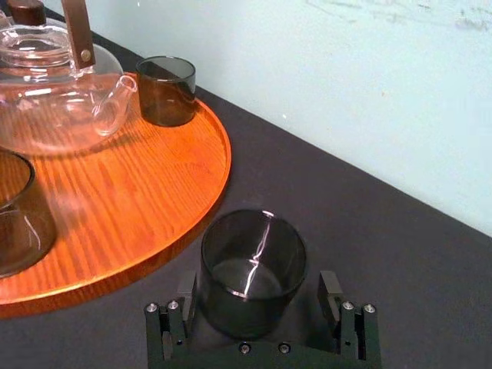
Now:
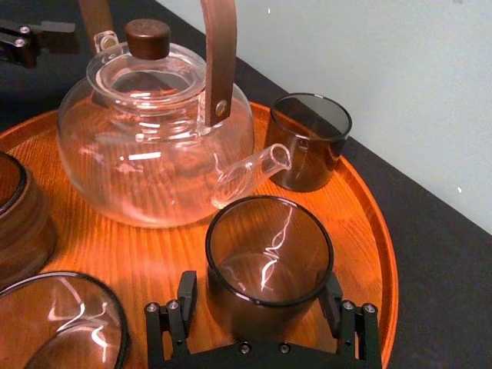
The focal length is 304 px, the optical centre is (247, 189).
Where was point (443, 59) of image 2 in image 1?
[251, 25]
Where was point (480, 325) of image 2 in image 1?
[288, 184]
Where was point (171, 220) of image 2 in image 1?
[67, 147]
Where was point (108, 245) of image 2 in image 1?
hidden
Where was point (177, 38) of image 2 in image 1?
hidden
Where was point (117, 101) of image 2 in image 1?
[9, 53]
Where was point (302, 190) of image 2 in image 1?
[172, 125]
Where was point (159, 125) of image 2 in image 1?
[44, 72]
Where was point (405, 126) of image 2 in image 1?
[244, 77]
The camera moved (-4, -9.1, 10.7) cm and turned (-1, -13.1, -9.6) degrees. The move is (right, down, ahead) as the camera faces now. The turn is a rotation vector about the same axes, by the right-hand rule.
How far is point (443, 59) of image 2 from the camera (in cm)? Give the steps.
In image 1: (251, 25)
Lens distortion: small
With the camera's turn undone = (251, 25) rotated by (1, 13.1, 9.6) degrees = (352, 20)
Disparity in x = 352 - 443 = -91 px
Pixels from centre = 352 - 247 = 105 px
Depth = (focal length * move right - pixels from centre * move ahead) / disparity = (304 * (-4) - 105 * 10.7) / (-91) = (-1216 - 1123.5) / (-91) = -2339.5 / (-91) = 25.7 cm
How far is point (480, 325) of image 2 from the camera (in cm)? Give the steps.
In image 1: (288, 184)
Lens distortion: small
With the camera's turn undone = (288, 184) rotated by (1, 13.1, 9.6) degrees = (363, 192)
Disparity in y = 192 - 325 = -133 px
Pixels from centre = 192 - 189 = 3 px
Depth = (focal length * move down - pixels from centre * move ahead) / disparity = (304 * (-9.1) - 3 * 10.7) / (-133) = (-2766.4 - 32.1) / (-133) = -2798.5 / (-133) = 21.0 cm
